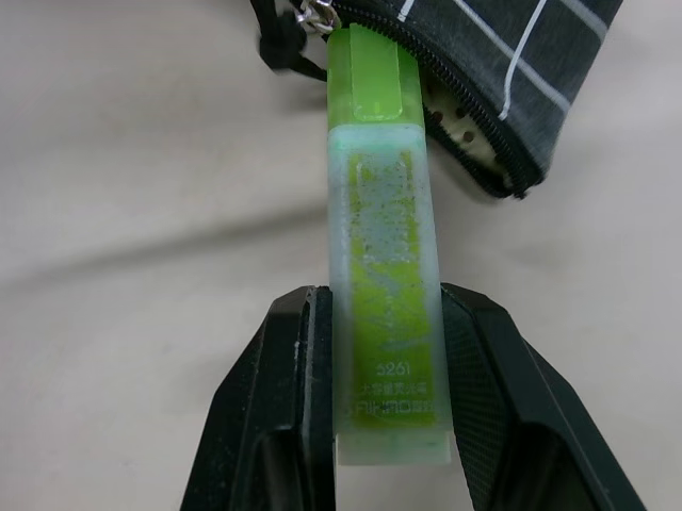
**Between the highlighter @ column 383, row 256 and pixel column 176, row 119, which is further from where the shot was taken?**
Pixel column 176, row 119

